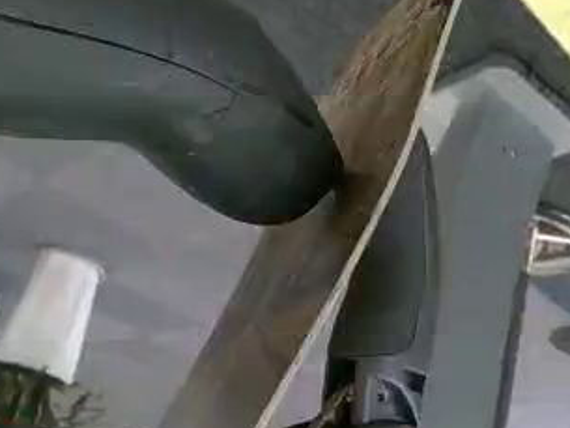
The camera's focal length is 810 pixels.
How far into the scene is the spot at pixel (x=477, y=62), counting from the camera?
Relative to the camera, the spot at pixel (x=477, y=62) sits at a depth of 1.54 metres.
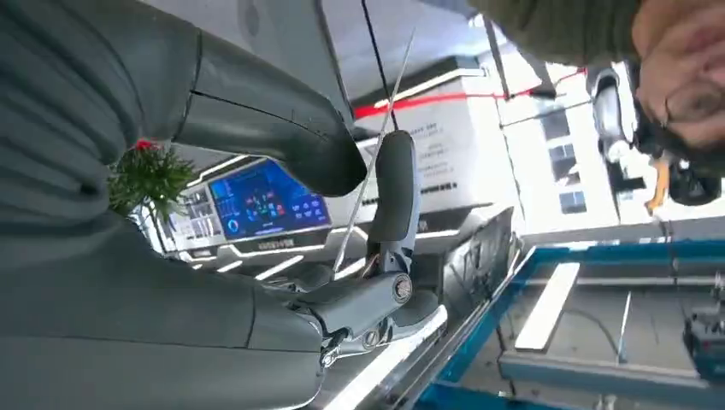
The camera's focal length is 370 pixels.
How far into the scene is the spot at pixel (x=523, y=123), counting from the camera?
Relative to the camera, the spot at pixel (x=523, y=123) sits at a depth of 5.68 metres.
